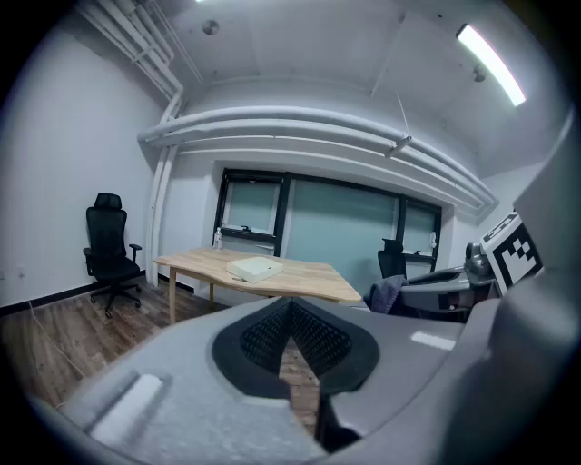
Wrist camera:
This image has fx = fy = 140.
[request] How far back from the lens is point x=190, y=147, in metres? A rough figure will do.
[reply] Somewhere near 1.53 metres.
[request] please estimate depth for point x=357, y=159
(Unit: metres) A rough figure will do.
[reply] The camera is 1.44 metres from point x=357, y=159.
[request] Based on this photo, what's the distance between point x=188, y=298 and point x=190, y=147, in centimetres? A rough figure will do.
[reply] About 208 centimetres.
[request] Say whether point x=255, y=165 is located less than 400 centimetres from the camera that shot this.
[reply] Yes.
